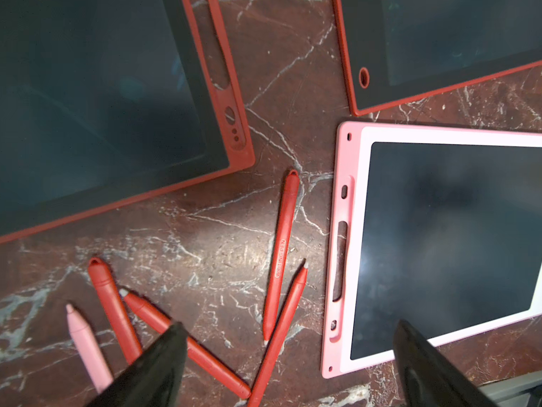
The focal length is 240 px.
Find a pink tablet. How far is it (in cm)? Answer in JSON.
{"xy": [453, 203], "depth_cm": 19.6}
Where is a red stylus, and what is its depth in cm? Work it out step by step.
Location: (288, 200)
Edges: (264, 342), (293, 169)
Size in the image = sqrt((293 - 264)^2 + (342 - 169)^2) = 175 px
Real size ≈ 11.5 cm
Depth = focal length * real size / size in the image = 240 * 11.5 / 175 = 15.8 cm
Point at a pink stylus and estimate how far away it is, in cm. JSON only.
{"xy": [78, 327], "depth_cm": 13.0}
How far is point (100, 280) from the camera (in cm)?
12.8
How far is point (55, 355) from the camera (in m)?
0.132
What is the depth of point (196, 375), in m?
0.161
